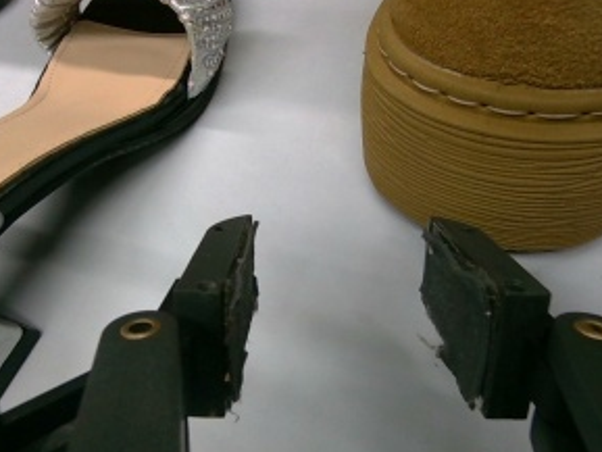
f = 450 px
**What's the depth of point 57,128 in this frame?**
15.3 cm

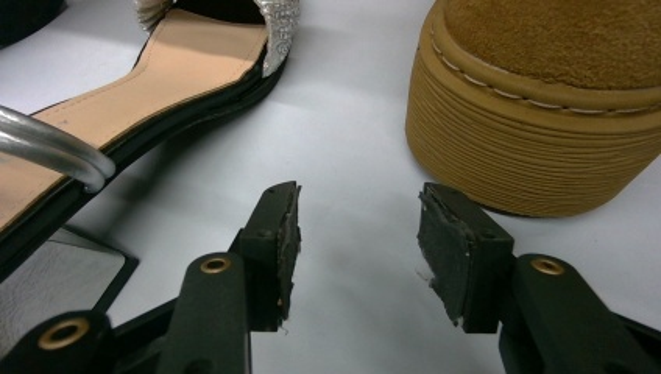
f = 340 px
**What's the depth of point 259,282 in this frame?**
7.1 cm

